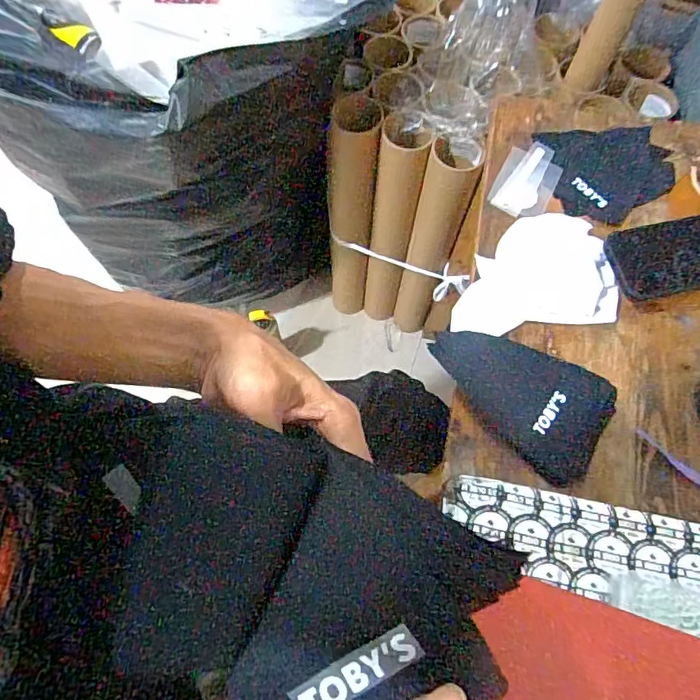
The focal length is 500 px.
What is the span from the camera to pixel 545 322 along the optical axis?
0.54 m

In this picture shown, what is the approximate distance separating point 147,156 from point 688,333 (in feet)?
2.19

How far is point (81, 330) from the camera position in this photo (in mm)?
300

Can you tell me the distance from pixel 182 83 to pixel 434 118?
1.220 ft

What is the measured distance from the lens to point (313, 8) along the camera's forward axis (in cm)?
69.7

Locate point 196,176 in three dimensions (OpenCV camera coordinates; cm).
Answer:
(-20.3, -23.1, 65.7)

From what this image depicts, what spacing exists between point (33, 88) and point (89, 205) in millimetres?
161

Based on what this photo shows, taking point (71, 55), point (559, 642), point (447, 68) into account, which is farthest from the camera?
point (447, 68)

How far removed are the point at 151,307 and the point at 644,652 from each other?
34.3 centimetres

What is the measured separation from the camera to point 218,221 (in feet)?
2.55

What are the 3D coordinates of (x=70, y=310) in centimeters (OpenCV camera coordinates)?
(-16.9, -2.4, 29.9)

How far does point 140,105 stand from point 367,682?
0.65m

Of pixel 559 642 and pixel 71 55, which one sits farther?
pixel 71 55

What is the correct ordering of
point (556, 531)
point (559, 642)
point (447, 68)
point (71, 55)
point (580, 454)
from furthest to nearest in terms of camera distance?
1. point (447, 68)
2. point (71, 55)
3. point (580, 454)
4. point (556, 531)
5. point (559, 642)

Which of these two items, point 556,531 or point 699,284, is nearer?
point 556,531

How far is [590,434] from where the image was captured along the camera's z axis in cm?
48.6

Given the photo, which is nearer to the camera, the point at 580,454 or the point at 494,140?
the point at 580,454

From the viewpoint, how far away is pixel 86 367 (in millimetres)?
306

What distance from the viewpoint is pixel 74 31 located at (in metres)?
0.62

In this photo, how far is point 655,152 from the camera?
0.65m

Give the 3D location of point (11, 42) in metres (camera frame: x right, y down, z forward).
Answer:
(-0.413, -0.376, 0.605)

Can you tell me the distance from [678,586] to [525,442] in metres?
0.16

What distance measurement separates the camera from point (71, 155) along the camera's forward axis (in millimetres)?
653
